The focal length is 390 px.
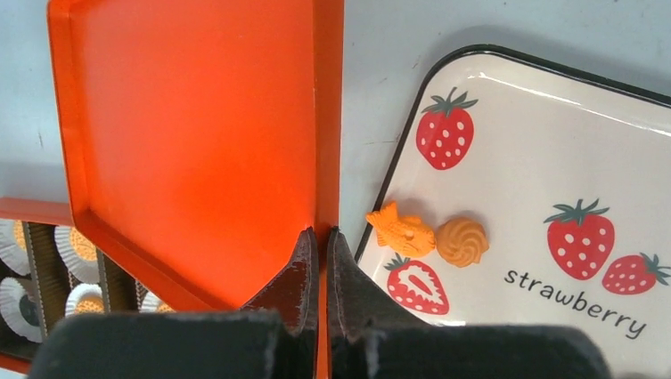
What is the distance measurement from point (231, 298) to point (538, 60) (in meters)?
0.261

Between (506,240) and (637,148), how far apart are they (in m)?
0.112

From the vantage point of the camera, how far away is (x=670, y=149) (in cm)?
27.3

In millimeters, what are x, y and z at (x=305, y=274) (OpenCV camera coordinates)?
(-8, 22, 98)

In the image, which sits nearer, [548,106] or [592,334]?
[548,106]

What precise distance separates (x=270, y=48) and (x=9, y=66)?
1.475 feet

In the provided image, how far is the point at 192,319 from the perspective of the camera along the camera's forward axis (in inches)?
1.29

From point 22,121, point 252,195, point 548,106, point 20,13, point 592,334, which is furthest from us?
point 22,121

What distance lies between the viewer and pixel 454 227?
1.042 ft

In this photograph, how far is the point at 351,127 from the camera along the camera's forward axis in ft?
1.104

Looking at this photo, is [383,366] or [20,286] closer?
[383,366]

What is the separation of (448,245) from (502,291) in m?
0.062

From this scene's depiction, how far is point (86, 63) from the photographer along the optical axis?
0.296 m

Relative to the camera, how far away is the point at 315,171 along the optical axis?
0.431 feet

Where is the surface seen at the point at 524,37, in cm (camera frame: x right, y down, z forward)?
(14.0, -11.3, 28.7)

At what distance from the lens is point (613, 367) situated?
31.1 centimetres

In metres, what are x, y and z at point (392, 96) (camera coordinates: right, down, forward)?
(0.047, -0.077, 0.322)

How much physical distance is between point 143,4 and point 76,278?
0.372 metres

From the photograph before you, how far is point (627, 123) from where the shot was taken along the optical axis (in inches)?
10.88

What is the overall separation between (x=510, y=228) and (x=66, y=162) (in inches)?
15.09

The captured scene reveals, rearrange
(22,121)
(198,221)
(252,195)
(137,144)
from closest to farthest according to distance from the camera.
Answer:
(252,195), (198,221), (137,144), (22,121)

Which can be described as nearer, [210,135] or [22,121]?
[210,135]

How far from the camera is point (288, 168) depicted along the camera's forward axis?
166mm
